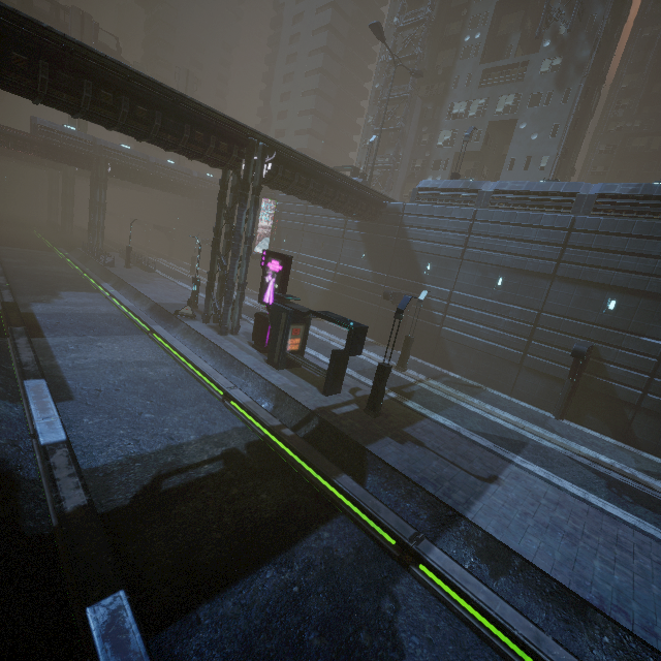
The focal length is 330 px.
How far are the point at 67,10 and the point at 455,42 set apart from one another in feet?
167

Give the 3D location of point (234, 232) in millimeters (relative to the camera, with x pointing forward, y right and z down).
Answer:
(20188, -5835, -5962)

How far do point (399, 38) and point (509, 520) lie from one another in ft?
181

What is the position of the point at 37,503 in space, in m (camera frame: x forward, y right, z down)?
(8.48, -7.51, 4.44)

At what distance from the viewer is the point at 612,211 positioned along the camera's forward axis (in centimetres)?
1897

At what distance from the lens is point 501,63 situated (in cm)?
3519

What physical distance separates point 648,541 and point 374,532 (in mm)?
9059

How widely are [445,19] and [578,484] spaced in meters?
50.4

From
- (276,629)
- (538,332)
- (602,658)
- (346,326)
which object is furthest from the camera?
(538,332)

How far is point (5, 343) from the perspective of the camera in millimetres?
16469

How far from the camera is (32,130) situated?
3619 centimetres

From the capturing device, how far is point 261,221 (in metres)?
40.8

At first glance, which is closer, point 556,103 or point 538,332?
point 538,332

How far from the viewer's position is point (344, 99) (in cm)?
5781

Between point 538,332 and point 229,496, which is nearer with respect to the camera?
point 229,496

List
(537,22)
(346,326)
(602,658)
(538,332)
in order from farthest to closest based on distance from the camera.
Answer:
(537,22) → (538,332) → (346,326) → (602,658)

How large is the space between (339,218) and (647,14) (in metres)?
54.3

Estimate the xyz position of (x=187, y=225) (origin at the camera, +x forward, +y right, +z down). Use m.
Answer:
(55.19, -23.89, -17.50)

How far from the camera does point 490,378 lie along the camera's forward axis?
23375mm

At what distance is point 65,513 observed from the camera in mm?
7676

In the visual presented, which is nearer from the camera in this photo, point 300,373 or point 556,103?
point 300,373

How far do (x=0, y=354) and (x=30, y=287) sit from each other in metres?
15.4

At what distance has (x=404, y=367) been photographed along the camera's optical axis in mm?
22453
